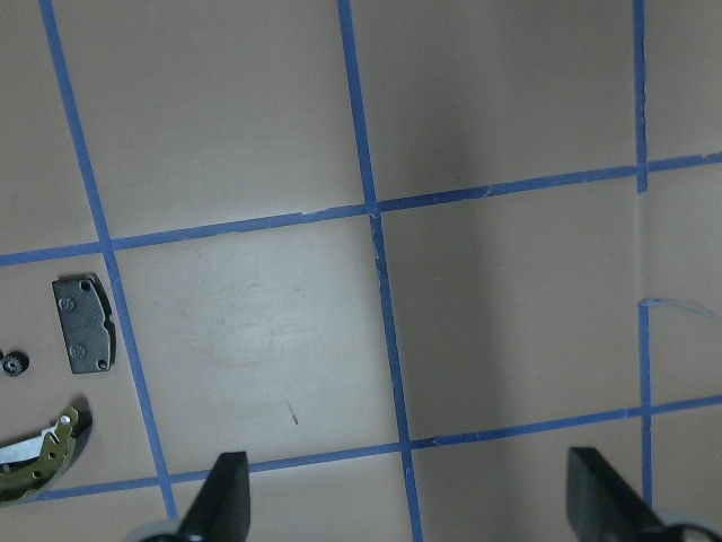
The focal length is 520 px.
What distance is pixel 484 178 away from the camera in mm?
464

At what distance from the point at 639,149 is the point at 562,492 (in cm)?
34.5

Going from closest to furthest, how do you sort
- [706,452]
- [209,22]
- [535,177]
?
[209,22], [535,177], [706,452]

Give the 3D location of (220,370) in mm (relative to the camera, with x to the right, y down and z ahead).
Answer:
(-136, 92, 495)

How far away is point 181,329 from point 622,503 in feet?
1.42

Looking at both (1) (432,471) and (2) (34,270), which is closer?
(2) (34,270)

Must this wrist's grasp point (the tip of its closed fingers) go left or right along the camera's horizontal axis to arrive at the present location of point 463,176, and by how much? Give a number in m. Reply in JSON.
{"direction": "right", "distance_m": 0.075}

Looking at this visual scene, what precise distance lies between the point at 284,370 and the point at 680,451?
16.09 inches

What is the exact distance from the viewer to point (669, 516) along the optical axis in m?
0.55

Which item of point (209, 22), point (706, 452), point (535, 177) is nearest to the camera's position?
point (209, 22)

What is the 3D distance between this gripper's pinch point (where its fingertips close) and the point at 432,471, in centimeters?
39.7

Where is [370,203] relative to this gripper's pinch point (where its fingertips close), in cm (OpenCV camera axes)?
(-0.7, -11.9, 30.5)

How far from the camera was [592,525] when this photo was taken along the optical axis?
0.422 feet

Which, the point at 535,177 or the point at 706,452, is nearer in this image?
the point at 535,177

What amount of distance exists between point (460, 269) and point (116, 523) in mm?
427

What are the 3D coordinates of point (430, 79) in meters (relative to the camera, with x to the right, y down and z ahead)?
(0.056, -0.164, 0.444)

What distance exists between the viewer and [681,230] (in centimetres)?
48.0

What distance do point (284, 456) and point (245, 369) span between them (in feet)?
0.32

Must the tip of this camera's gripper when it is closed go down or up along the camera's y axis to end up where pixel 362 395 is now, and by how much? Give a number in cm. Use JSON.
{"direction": "down", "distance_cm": 6.1}

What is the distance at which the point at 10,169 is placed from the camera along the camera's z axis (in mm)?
448

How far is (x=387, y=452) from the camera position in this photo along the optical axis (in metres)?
0.52

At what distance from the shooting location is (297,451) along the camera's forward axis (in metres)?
0.52

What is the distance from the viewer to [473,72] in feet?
1.46

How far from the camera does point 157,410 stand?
0.50 m

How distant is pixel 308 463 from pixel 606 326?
1.044 ft

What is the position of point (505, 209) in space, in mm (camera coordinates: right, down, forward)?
(128, -57, 471)

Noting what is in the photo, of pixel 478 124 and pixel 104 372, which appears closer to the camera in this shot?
pixel 478 124
